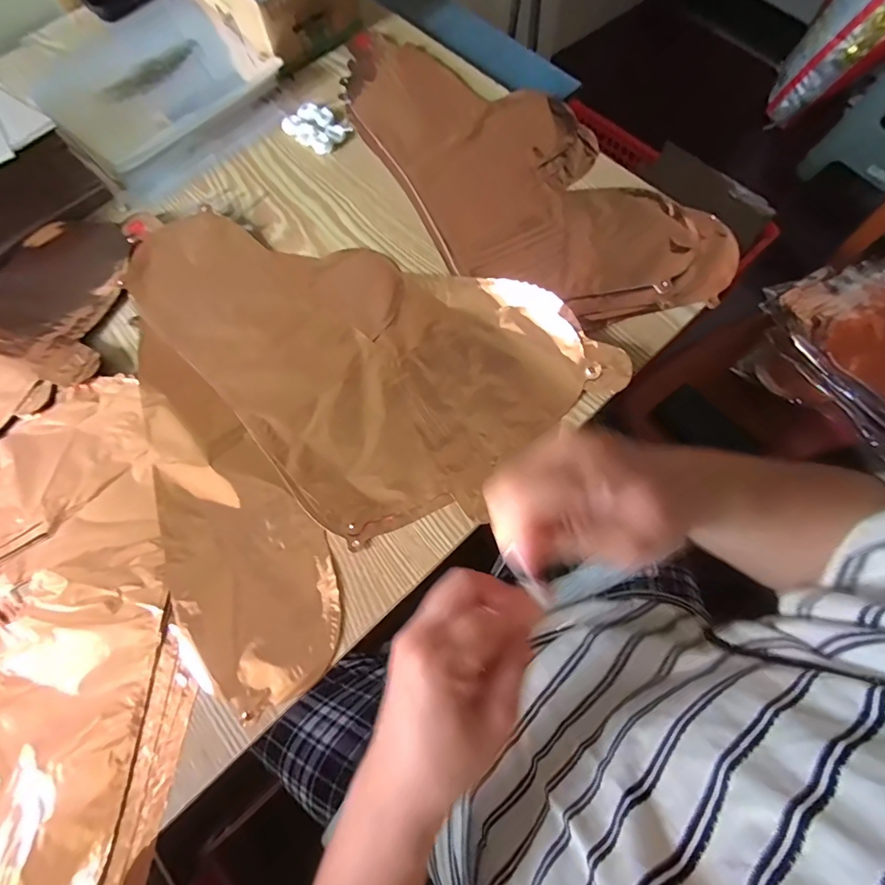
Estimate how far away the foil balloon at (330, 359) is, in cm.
40.3
